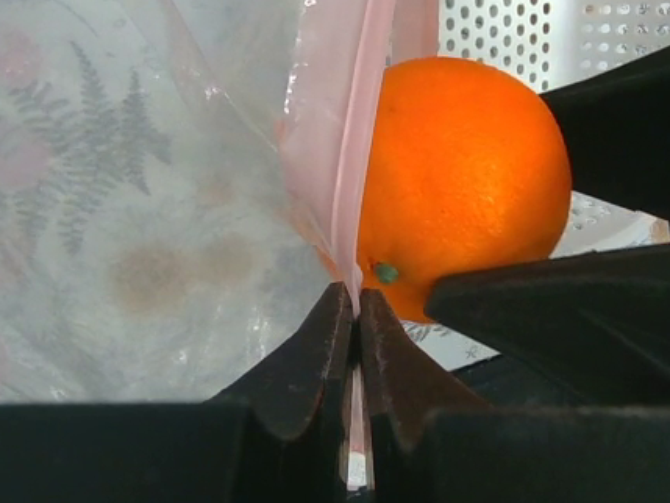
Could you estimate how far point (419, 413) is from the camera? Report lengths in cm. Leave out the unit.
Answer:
7.5
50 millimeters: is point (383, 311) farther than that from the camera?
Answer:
Yep
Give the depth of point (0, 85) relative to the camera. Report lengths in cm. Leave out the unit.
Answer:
26.7
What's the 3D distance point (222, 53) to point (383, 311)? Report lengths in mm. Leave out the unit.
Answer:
222
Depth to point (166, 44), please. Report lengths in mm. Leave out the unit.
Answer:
291
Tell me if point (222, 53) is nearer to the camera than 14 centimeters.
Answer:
Nope
